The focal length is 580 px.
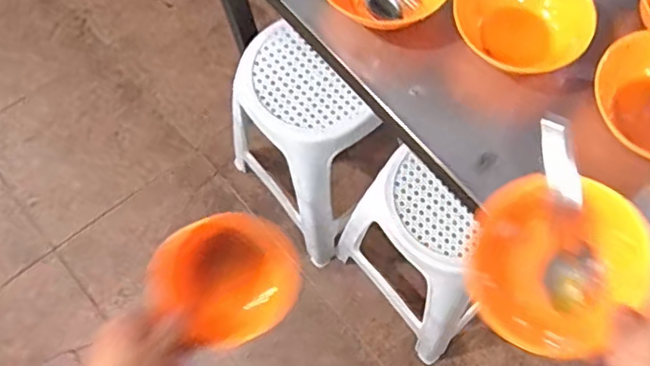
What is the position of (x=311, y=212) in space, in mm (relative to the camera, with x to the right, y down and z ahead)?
(-22, 63, 1224)

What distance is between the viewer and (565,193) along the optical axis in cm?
50.3

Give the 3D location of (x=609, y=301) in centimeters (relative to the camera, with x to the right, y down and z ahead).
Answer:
(25.6, 10.6, 48.6)

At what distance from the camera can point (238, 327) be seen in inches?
19.82

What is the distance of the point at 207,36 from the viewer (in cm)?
173.3

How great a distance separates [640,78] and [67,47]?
62.25 inches

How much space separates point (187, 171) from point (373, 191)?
2.284ft

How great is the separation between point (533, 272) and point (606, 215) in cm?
8.5

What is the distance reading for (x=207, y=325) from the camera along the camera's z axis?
50.1 cm

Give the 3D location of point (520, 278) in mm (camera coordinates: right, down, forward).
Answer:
(185, 91, 525)

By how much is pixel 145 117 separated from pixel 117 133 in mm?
81

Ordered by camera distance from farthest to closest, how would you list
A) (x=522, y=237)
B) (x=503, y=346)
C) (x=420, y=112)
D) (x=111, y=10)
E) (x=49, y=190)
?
(x=111, y=10)
(x=49, y=190)
(x=503, y=346)
(x=420, y=112)
(x=522, y=237)

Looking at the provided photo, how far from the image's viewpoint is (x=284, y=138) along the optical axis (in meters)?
1.13

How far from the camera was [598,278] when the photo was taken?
495mm

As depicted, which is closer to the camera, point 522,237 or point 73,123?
point 522,237

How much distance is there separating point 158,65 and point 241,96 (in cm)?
62.4

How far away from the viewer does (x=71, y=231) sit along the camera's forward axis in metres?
1.56

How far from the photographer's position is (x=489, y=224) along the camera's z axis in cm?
52.6

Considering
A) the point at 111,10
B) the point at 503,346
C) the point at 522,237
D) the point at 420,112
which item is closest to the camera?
the point at 522,237

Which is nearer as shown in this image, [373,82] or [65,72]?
[373,82]

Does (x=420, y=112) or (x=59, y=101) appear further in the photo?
(x=59, y=101)

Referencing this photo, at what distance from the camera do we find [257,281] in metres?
0.51

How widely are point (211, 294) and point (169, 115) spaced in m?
1.20
